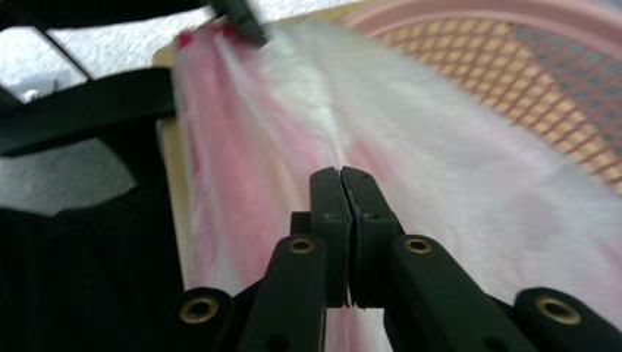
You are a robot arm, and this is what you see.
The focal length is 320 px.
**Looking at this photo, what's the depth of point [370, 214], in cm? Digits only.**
8.2

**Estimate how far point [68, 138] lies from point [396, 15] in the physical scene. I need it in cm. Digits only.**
47.5

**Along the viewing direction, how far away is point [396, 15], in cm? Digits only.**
22.2

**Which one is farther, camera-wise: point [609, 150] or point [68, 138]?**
point [68, 138]

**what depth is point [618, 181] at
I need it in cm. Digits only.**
22.6

